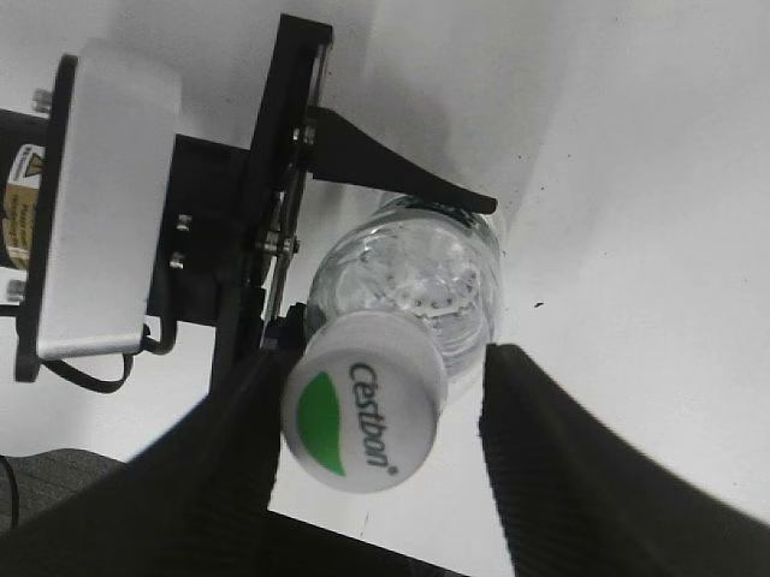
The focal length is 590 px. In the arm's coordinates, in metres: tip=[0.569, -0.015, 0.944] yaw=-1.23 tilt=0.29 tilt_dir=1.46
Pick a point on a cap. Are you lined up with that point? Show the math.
Cap: pixel (359, 415)
Going straight down, the gripper lands at: (382, 390)
Offset right in the picture ≈ 0.000 m
Offset up in the picture ≈ 0.004 m
Picture right, in the arm's axes = (cos(yaw), sin(yaw)) = (cos(-1.23), sin(-1.23)) = (0.334, -0.942)
Picture up, in the arm's axes = (-sin(yaw), cos(yaw)) = (0.942, 0.334)
Move = offset right * picture right + offset up * picture up = 0.000 * (0.334, -0.942) + 0.004 * (0.942, 0.334) = (0.004, 0.001) m
New position = tip + move = (0.569, -0.015) + (0.004, 0.001) = (0.573, -0.014) m
Length of the move = sqrt(0.004^2 + 0.001^2) = 0.004 m
Lined up (within 0.02 m)? 0.004 < 0.02, so yes
